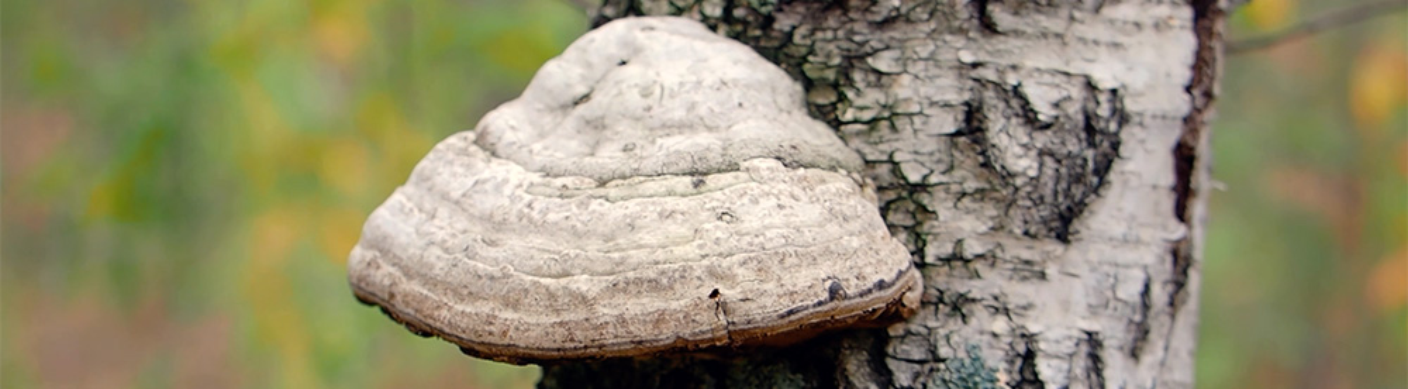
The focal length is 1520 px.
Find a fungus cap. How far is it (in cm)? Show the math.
Position in the image: (635, 212)
Opposite edges: (365, 233), (872, 195)
Apparent span = √((872 − 365)² + (233 − 195)²) = 508 px
Physical span ≈ 15.0 cm
Distance from the camera = focal length × physical span ÷ apparent span = 1520 × 15.0 ÷ 508 = 44.9 cm
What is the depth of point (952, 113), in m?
0.494
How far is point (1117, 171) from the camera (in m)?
0.506
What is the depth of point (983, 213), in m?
0.495
